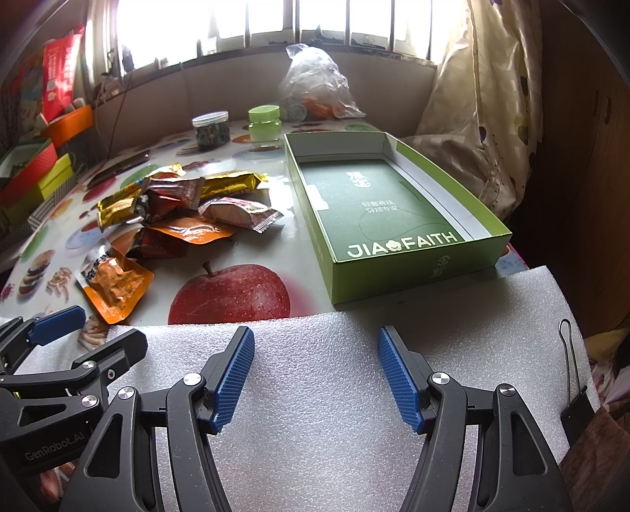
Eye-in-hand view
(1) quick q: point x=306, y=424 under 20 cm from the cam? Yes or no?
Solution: yes
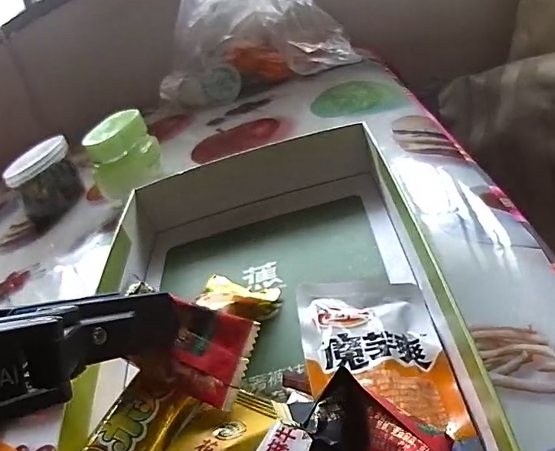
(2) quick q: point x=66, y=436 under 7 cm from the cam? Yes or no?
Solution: no
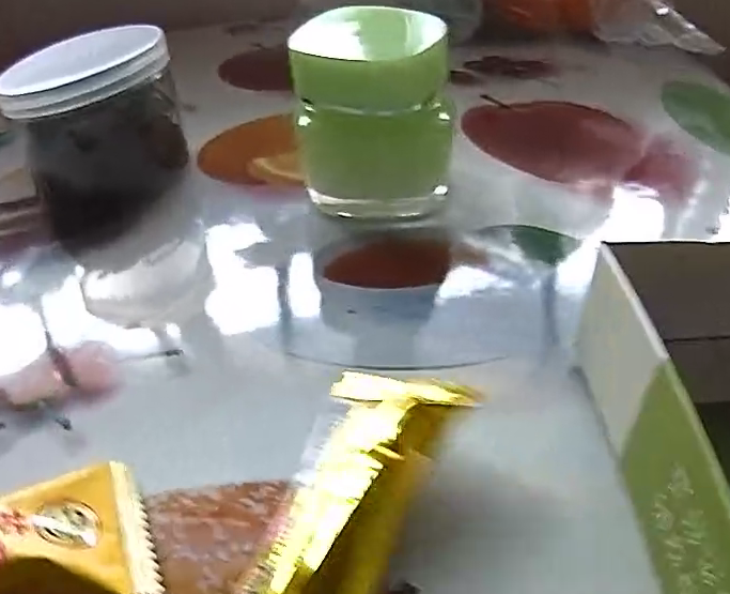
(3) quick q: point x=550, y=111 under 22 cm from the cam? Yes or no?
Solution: no
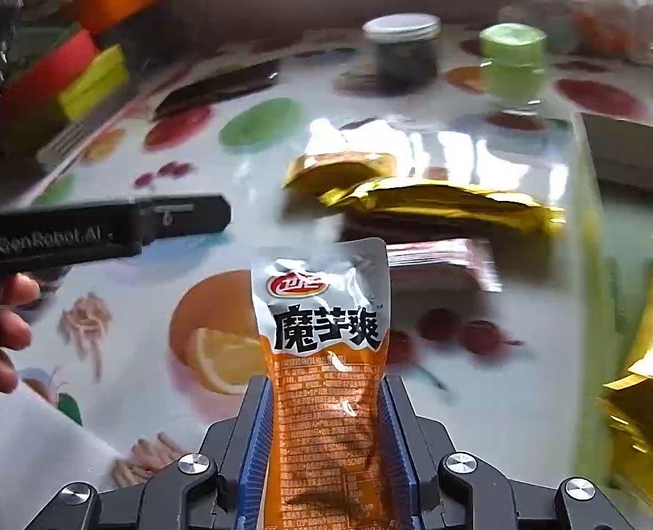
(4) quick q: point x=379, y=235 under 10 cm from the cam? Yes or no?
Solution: no
